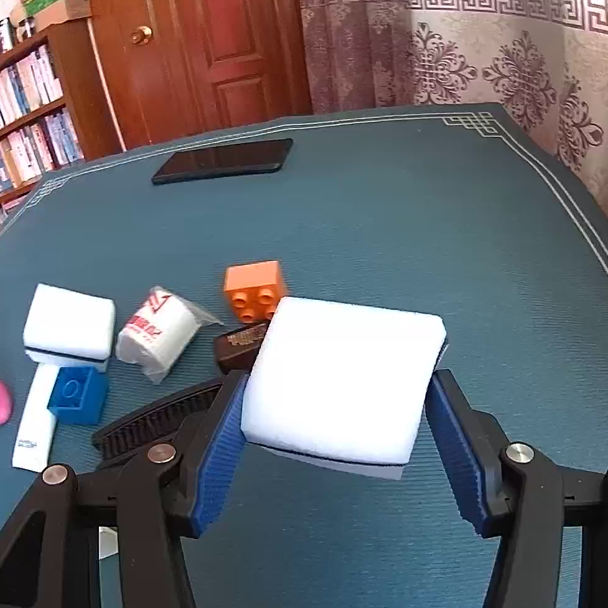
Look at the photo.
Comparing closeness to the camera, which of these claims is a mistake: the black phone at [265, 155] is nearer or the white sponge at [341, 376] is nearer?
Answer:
the black phone is nearer
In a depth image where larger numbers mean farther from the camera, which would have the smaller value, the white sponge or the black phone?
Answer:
the white sponge
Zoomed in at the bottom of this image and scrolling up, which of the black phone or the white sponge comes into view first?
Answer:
the white sponge
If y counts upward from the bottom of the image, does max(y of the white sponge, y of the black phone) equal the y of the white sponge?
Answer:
no
